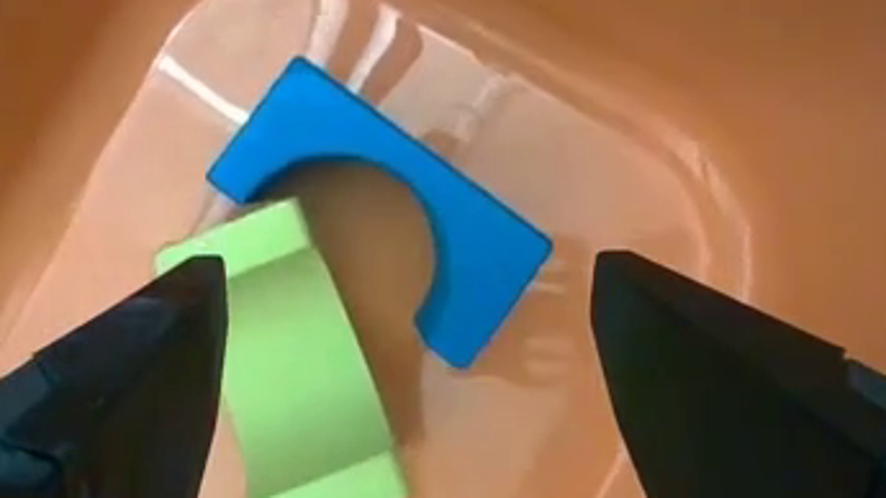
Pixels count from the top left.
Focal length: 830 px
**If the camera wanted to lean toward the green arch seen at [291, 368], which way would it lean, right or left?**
left

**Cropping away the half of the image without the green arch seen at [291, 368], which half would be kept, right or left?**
left

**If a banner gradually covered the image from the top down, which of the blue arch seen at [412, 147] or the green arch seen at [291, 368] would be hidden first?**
the blue arch

